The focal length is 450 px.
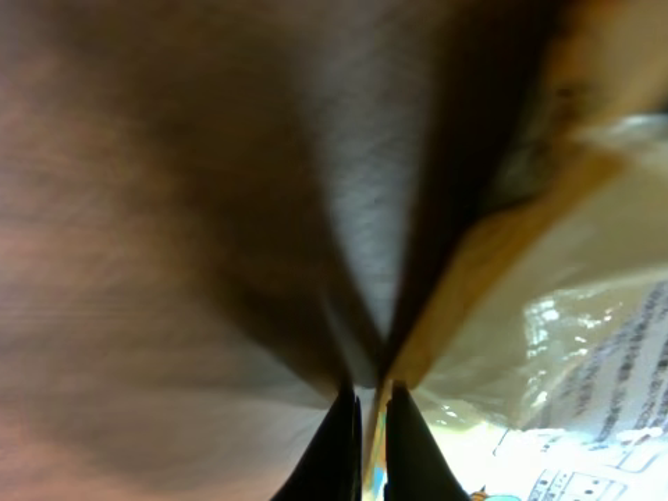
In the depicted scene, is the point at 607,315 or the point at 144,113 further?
the point at 607,315

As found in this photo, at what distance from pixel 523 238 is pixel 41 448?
83 millimetres

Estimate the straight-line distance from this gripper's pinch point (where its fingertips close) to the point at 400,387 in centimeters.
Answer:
0.9

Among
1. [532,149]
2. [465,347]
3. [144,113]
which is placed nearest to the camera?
[144,113]

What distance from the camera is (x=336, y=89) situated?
42 mm

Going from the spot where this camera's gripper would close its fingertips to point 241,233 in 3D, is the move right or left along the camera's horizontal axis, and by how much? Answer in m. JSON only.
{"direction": "left", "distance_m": 0.019}

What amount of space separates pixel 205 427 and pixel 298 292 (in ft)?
0.13

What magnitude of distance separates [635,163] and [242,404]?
0.08 metres

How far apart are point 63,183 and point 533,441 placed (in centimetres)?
10.6

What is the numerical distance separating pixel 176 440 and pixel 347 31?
78 mm

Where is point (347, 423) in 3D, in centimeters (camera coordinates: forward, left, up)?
(7.6, -0.2, -2.9)

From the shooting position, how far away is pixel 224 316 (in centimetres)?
6.3

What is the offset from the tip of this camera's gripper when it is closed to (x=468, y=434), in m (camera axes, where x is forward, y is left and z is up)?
(0.003, -0.022, -0.007)

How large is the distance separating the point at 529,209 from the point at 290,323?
4.1 cm

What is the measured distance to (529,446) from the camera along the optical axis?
0.338ft

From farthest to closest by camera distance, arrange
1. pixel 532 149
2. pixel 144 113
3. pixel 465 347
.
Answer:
pixel 465 347, pixel 532 149, pixel 144 113

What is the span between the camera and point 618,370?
0.09m

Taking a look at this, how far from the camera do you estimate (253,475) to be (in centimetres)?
11.2

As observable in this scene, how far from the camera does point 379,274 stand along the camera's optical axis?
6.6 centimetres

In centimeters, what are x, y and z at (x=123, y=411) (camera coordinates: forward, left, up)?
(7.3, 3.2, -2.5)

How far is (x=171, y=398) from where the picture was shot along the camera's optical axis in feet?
0.24

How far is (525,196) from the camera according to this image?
0.07 m

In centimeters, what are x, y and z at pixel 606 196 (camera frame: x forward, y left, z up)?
(6.8, -4.3, 0.9)

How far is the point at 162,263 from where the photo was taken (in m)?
0.05

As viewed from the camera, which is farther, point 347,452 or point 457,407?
point 457,407
